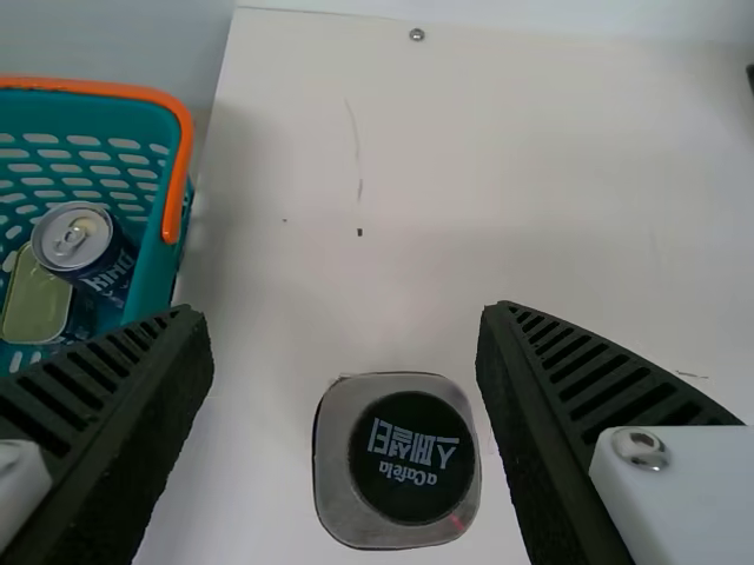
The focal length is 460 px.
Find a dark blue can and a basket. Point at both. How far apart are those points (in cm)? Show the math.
Dark blue can: at (79, 244), depth ≈ 31.8 cm
Basket: at (106, 144), depth ≈ 37.1 cm
Gap across the image ≈ 8.6 cm
Depth gap = 37.1 - 31.8 = 5.3 cm
Straight-line distance = √(gap across the image² + depth gap²) = √(8.6² + 5.3²) = 10.1 cm
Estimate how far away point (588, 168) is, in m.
0.378
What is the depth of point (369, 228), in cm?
34.9
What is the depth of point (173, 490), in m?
0.280
